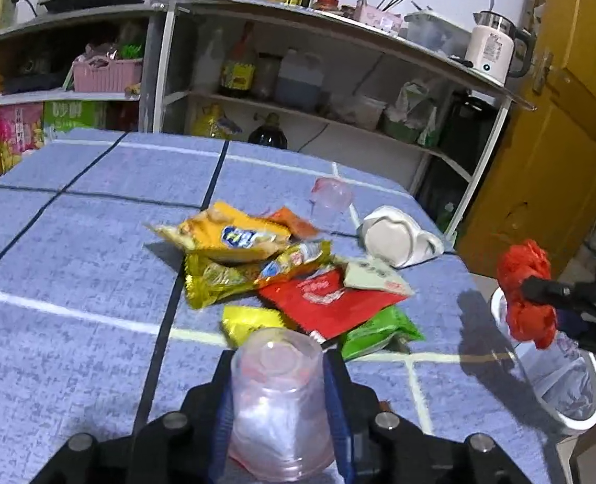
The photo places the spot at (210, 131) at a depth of 44.2 inches.
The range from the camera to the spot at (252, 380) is 4.3 inches.
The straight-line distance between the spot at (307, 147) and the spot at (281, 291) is 47.1 inches.
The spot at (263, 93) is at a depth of 42.7 inches.
